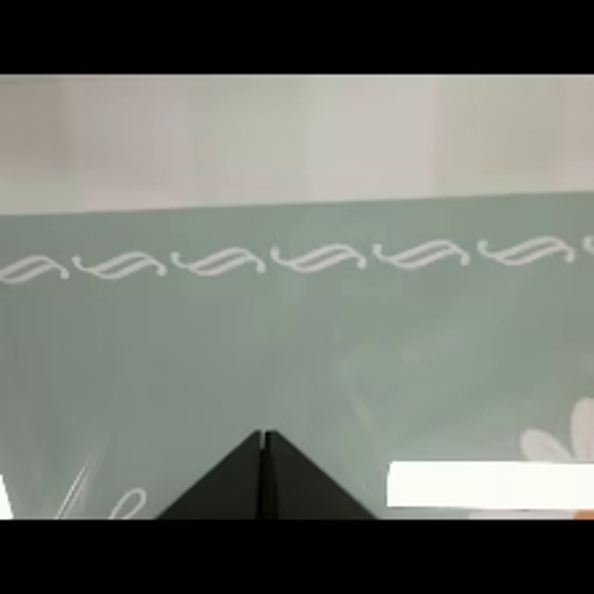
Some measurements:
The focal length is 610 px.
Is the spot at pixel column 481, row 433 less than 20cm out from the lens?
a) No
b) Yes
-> a
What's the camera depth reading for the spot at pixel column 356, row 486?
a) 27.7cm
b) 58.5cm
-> a
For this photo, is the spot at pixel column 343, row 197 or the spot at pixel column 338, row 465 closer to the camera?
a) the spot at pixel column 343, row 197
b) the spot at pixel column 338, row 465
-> a
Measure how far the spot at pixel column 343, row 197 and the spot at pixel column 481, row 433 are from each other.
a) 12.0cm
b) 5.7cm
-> a
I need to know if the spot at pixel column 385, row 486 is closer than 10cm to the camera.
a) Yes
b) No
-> b
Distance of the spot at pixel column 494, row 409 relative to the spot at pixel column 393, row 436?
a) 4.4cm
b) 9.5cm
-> a
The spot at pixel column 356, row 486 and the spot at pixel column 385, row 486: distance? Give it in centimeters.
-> 1.3cm
